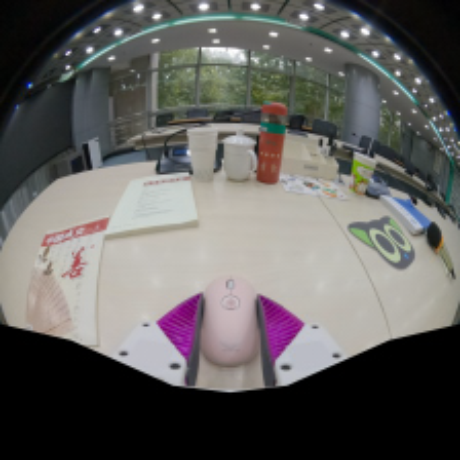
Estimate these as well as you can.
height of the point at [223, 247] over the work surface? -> 0 millimetres
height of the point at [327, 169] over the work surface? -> 38 millimetres
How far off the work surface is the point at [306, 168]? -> 31 millimetres
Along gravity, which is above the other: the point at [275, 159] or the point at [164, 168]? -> The point at [275, 159]
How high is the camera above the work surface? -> 190 millimetres
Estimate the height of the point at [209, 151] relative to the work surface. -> 82 millimetres
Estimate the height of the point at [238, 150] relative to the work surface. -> 91 millimetres
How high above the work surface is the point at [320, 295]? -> 0 millimetres
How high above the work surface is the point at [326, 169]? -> 36 millimetres
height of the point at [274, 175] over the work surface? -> 28 millimetres
